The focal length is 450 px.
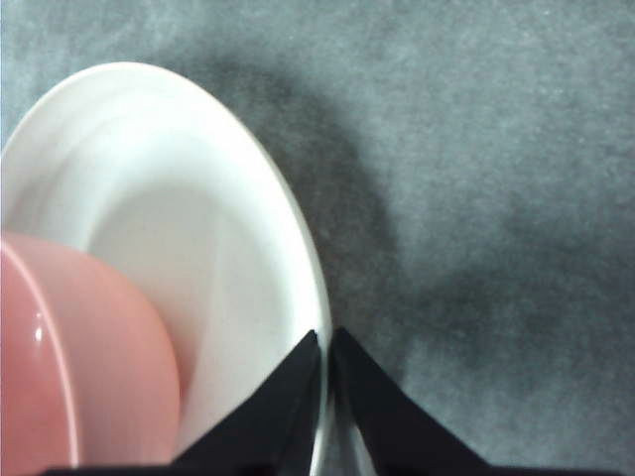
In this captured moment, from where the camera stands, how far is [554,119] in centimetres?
11.2

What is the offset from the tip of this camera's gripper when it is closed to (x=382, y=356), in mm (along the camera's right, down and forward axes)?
(16, 6, 10)

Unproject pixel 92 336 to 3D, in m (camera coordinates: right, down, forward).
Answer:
(-0.067, 0.029, 0.129)

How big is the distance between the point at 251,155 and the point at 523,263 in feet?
0.311

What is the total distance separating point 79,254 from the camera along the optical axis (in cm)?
15.7

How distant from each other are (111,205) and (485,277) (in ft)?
0.530

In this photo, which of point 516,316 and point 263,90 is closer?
point 516,316

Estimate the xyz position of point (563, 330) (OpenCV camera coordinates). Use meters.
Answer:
(0.058, 0.023, 0.109)

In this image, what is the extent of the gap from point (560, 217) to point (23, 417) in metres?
0.196

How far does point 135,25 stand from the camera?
200 mm

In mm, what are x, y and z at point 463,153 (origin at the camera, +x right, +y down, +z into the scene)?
(38, -23, 123)

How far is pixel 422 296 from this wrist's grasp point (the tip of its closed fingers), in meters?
0.030

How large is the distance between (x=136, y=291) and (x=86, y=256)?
0.071 ft

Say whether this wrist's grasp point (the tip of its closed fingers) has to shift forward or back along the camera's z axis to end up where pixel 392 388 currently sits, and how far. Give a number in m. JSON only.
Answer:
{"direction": "back", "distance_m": 0.035}

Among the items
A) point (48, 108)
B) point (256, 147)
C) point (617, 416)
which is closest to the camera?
point (617, 416)

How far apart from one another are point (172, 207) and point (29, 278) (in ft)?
0.215

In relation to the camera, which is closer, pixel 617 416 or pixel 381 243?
pixel 617 416

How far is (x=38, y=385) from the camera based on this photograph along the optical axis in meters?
0.179

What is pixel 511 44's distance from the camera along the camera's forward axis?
11.8 cm

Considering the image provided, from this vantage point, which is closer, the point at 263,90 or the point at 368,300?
the point at 368,300

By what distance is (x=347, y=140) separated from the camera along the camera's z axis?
14.2cm

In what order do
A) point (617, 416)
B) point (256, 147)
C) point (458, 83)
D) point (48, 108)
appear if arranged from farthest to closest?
point (48, 108) > point (256, 147) > point (458, 83) > point (617, 416)

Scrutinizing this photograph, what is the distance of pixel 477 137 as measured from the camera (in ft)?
0.397

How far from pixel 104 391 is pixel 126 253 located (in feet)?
0.266

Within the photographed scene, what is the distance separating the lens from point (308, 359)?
10.2 cm

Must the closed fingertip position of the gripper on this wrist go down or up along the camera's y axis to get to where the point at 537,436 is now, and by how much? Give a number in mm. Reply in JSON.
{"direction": "down", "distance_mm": 20}

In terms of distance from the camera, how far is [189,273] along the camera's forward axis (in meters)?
0.178
